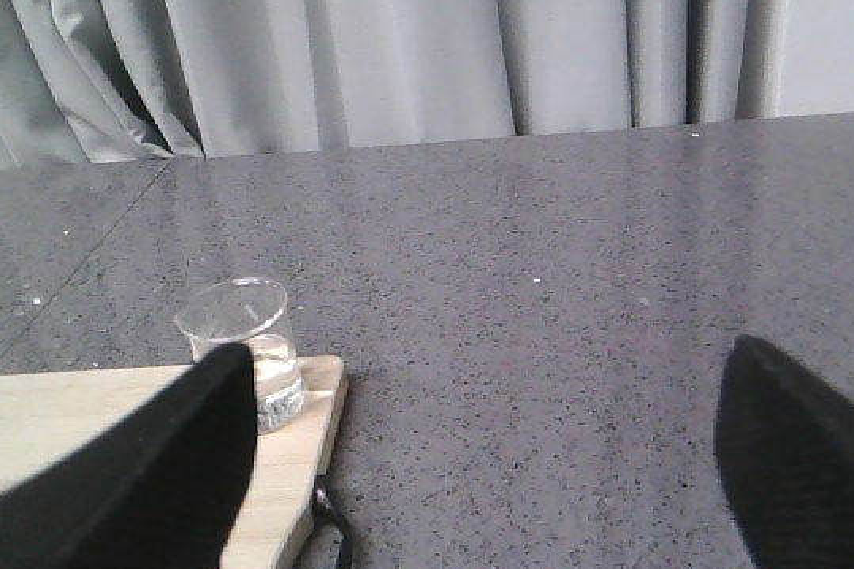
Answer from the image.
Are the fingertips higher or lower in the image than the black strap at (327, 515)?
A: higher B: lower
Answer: A
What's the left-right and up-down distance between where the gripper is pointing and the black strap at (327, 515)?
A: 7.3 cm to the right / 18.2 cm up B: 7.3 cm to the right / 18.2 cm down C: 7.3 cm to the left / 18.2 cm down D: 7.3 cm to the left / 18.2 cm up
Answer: C
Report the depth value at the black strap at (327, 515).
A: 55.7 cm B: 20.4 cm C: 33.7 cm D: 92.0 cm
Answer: C
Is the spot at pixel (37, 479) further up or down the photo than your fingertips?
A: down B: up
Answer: A
